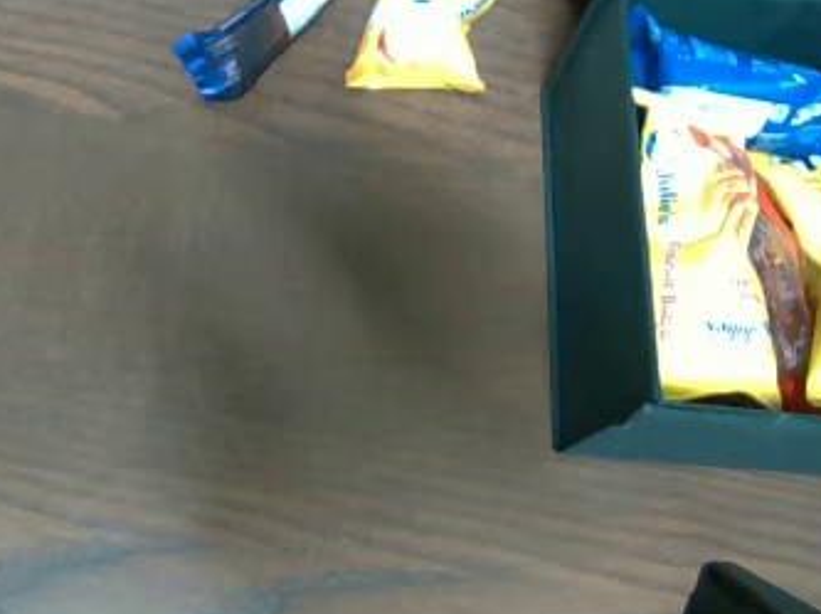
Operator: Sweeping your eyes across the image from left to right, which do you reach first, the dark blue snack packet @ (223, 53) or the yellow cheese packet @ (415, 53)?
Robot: The dark blue snack packet.
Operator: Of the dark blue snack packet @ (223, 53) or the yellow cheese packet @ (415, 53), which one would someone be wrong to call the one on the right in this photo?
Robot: The dark blue snack packet.
